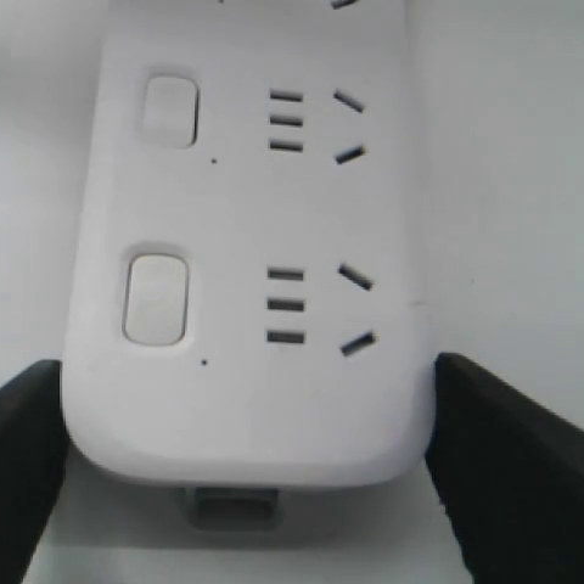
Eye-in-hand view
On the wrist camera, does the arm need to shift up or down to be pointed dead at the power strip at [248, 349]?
up
